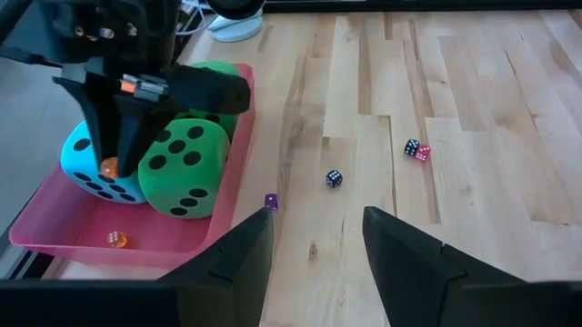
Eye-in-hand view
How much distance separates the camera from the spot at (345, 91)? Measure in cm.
43.0
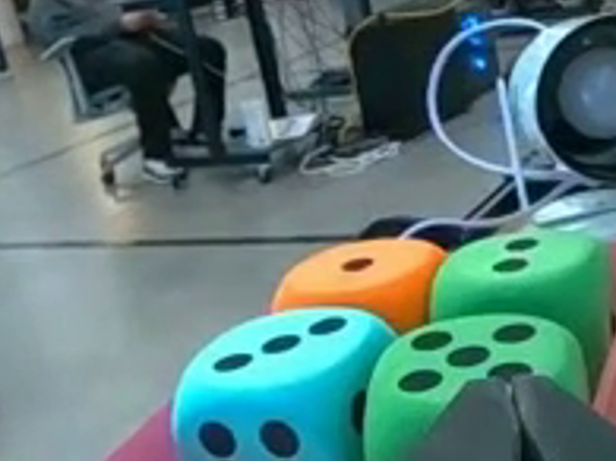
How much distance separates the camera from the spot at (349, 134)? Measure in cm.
475.6
